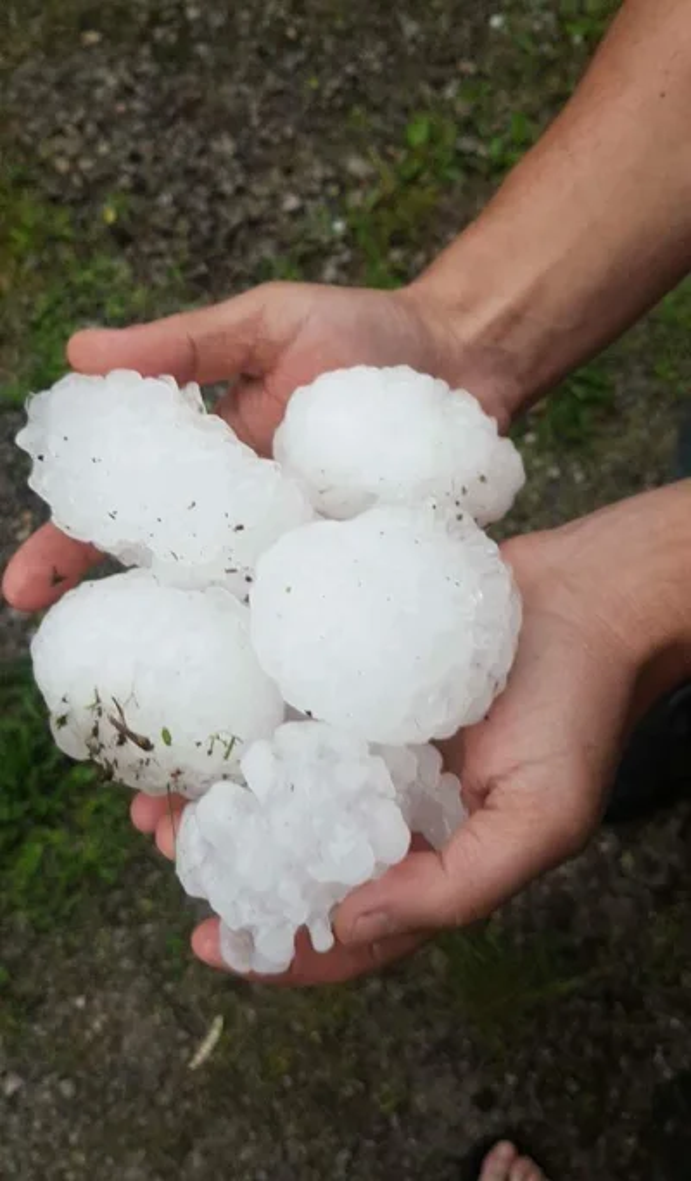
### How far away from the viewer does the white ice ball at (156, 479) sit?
Around 55.6 cm.

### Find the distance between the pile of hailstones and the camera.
Around 54.0 cm.

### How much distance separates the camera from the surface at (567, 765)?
Around 54.2 cm.

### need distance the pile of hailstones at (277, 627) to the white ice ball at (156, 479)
Around 5.6 cm.

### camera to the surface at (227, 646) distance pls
Around 55.2 cm.

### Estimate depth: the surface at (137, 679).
Around 54.8 cm.

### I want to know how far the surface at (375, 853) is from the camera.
Around 52.8 cm.

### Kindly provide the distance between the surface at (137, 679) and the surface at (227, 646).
Around 2.6 cm.

